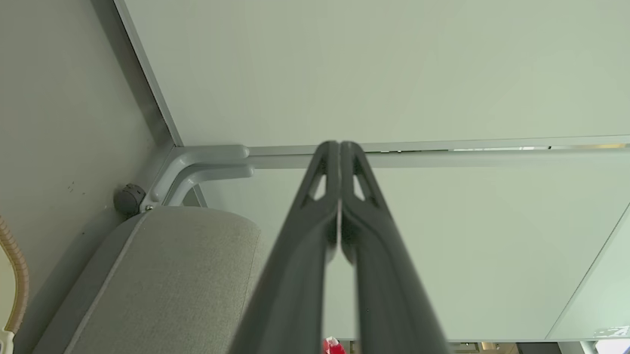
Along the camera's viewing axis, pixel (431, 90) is 75.7 cm out.
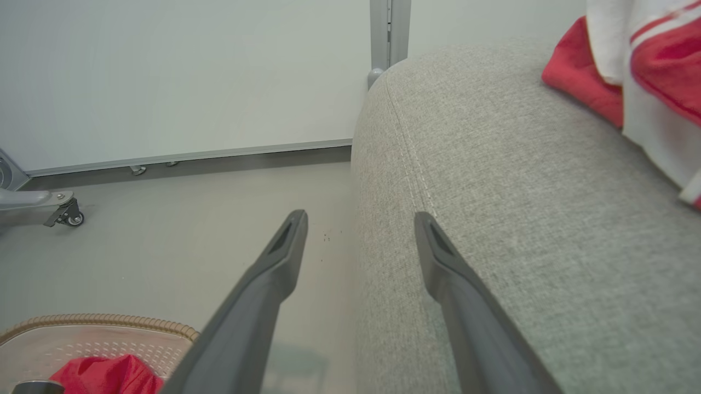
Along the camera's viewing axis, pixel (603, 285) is 8.1 cm out.
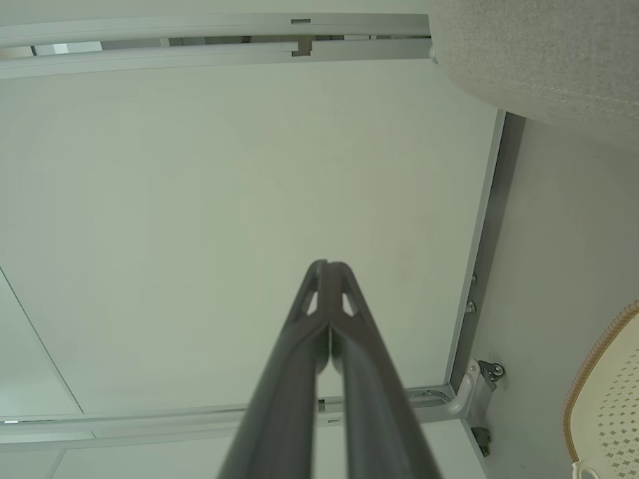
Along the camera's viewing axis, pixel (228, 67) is 65.8 cm out.
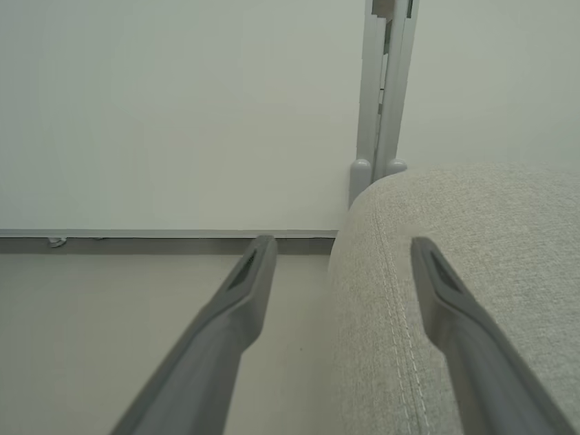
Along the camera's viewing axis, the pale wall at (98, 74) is 57.5 cm out.
